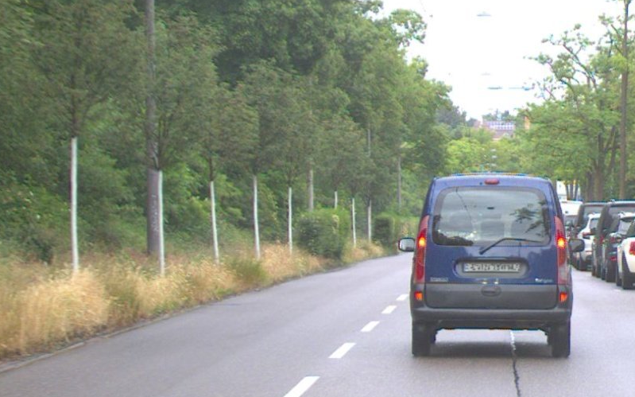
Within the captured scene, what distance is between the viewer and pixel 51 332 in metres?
29.6

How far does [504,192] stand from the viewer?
26.4 m

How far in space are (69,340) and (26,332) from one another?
203 centimetres

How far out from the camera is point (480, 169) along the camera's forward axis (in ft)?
87.8

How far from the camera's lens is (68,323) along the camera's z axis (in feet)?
100

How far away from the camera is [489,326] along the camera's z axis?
26.8 meters

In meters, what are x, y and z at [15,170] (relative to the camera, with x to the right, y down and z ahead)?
(-6.67, -0.60, 60.84)

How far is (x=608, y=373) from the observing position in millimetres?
24226

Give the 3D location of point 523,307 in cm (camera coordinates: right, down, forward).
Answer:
(199, 105, 2631)

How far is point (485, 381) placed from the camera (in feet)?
74.6

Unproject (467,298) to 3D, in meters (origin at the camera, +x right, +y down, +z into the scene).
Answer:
(1.45, 0.96, 26.27)

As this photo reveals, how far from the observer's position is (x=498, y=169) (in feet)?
87.3

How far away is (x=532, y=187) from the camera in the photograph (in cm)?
2649
